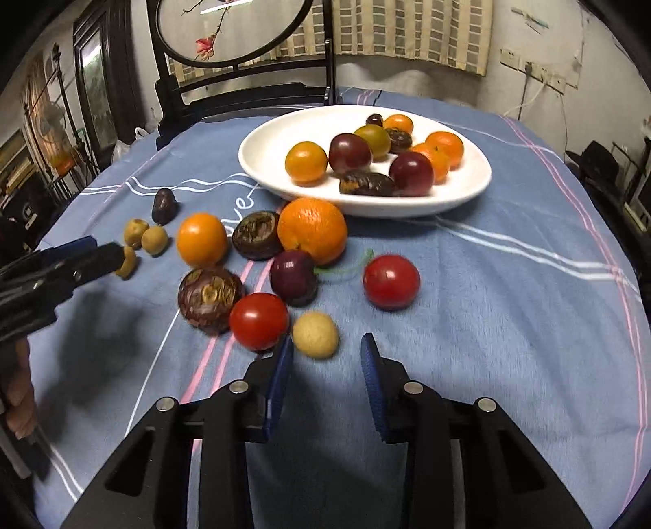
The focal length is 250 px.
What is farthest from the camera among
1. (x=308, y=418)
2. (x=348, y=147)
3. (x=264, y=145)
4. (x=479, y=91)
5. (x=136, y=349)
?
(x=479, y=91)

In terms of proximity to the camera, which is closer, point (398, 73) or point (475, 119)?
point (475, 119)

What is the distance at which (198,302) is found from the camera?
0.126 metres

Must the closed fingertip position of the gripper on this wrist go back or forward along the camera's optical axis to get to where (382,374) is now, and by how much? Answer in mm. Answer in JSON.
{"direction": "back", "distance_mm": 47}

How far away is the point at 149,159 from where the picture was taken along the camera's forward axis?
0.325 meters

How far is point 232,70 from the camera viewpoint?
1.014 ft

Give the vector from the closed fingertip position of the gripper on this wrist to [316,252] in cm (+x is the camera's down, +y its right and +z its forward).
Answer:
(-5.1, -0.7, 1.6)

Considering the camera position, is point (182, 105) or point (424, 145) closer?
point (424, 145)

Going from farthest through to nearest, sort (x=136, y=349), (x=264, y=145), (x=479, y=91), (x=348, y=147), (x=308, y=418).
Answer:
(x=479, y=91) > (x=264, y=145) > (x=348, y=147) > (x=136, y=349) > (x=308, y=418)

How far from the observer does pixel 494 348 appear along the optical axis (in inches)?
4.65

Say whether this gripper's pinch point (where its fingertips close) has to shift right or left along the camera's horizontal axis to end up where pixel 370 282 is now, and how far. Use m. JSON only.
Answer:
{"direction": "right", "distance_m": 0.022}

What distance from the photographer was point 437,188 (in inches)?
8.08

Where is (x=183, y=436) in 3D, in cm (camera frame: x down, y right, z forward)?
(4.9, -4.4, 5.6)

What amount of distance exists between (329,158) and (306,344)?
159mm

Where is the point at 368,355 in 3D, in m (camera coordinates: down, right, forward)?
(0.033, 0.017, 0.099)

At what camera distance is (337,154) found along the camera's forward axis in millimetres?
193

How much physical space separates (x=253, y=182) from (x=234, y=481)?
242 mm

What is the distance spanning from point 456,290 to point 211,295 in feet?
0.485

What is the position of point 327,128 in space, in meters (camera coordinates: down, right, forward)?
(-0.196, 0.001, 0.291)

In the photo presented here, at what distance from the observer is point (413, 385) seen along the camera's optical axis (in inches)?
2.87

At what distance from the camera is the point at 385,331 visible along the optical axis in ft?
0.434

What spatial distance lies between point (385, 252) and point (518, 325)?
0.344ft

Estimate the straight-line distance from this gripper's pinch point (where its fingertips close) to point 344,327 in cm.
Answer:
1.3

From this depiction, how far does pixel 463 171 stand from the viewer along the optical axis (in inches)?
8.48

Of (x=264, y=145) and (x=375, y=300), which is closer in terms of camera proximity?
(x=375, y=300)

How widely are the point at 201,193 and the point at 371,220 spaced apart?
0.174m

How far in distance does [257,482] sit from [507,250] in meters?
0.229
